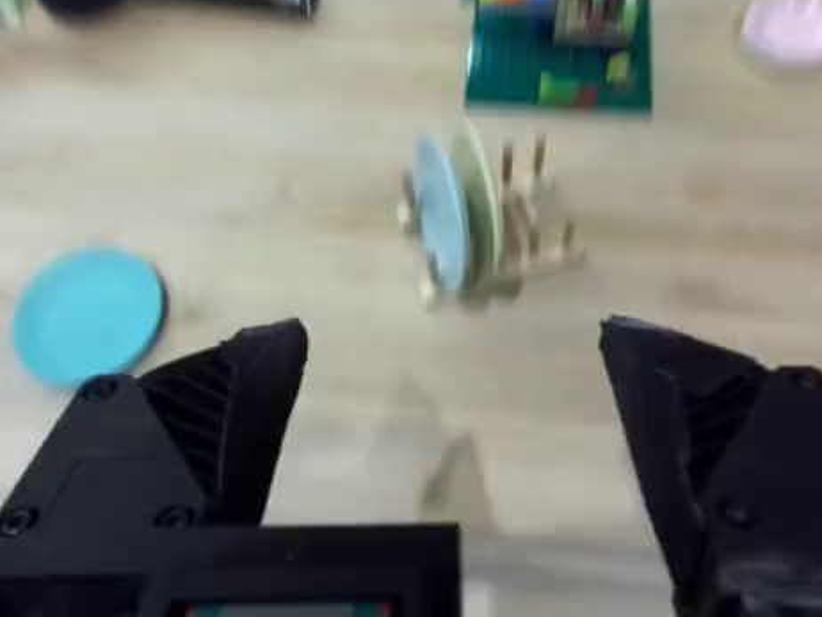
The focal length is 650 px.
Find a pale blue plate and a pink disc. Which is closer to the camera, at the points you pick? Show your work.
Pale blue plate: pixel (91, 304), depth ≈ 50.5 cm
Pink disc: pixel (794, 22), depth ≈ 57.1 cm
Compare the depths: 50.5 < 57.1
Answer: pale blue plate
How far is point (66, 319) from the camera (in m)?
0.50
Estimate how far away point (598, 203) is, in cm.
52.2
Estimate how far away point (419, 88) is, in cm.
57.7
